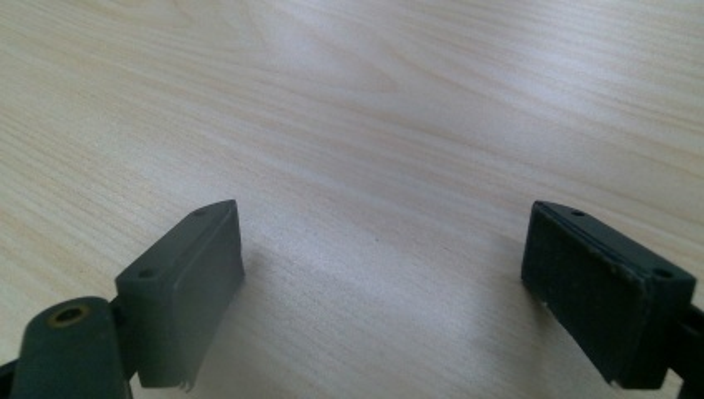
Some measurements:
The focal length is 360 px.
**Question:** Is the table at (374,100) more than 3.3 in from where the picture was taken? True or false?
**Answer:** True

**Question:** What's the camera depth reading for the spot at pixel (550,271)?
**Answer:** 3.5 in

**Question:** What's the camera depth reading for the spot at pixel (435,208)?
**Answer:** 5.6 in

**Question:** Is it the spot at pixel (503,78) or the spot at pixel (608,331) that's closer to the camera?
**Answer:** The spot at pixel (608,331)

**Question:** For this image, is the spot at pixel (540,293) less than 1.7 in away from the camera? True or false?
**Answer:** False

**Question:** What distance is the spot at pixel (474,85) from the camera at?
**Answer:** 6.6 in

